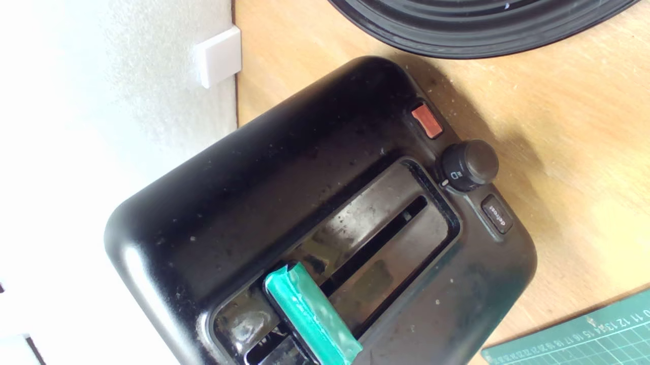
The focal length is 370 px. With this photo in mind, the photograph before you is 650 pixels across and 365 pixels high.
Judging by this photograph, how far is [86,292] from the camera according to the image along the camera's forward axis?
0.54 m

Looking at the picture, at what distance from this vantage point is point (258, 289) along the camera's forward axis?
18.0 cm

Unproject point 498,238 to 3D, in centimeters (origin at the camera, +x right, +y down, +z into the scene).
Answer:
(11.5, 2.9, 23.8)

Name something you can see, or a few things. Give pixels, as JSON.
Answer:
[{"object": "dial", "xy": [468, 165]}, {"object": "defrost button", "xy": [496, 213]}, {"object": "green lever", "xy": [313, 317]}, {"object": "red button", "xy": [426, 121]}]

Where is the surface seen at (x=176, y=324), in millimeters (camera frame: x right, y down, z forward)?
(-61, 59, 169)

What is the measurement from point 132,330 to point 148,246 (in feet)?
1.42

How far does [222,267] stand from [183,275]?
1.7 cm

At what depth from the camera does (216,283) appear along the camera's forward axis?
0.17 meters

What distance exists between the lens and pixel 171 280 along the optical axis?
0.17 metres

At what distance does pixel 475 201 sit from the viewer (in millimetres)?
236

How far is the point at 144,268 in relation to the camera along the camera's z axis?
17.1cm

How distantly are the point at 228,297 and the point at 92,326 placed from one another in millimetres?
460

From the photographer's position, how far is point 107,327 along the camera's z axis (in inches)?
20.68

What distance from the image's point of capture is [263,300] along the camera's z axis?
0.589 ft
